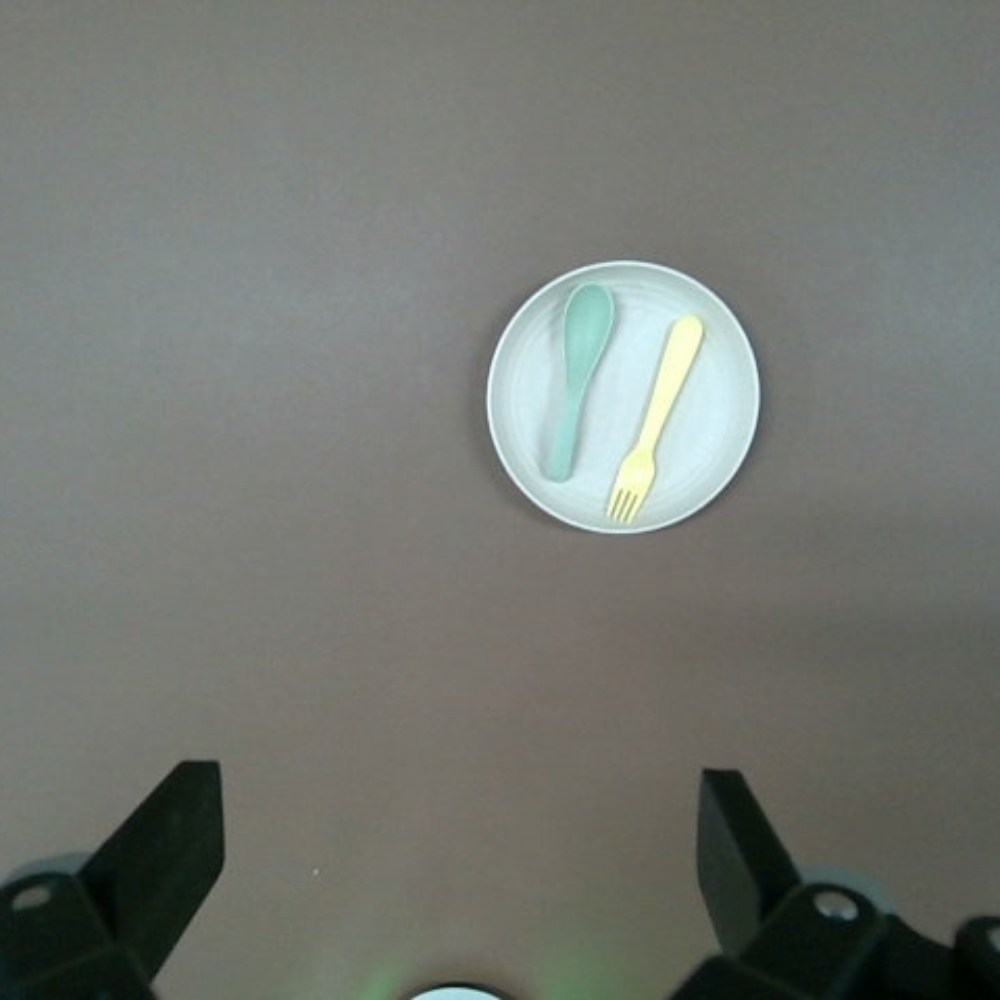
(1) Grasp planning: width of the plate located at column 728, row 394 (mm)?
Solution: 203 mm
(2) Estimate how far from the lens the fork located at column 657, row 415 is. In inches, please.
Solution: 24.0 in
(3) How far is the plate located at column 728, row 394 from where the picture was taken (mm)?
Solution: 605 mm
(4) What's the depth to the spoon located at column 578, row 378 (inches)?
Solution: 23.7 in
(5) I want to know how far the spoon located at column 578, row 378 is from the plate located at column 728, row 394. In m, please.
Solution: 0.113 m
